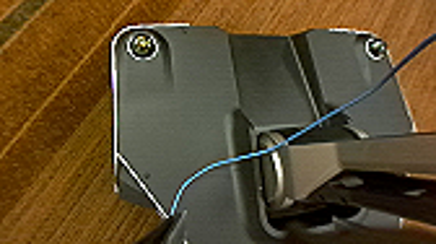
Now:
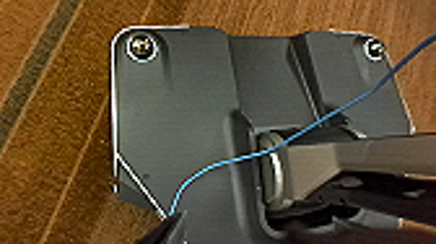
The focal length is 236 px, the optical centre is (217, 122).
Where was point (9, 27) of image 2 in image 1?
out of view
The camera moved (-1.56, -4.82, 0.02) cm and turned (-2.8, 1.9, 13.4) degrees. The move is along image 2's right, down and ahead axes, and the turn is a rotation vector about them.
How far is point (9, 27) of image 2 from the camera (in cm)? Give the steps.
Match in image 1: out of view, so can't triangulate
Depth by eye ≈ 54.7 cm
